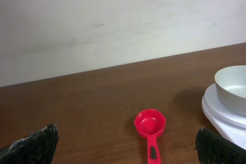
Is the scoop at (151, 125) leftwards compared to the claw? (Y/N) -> N
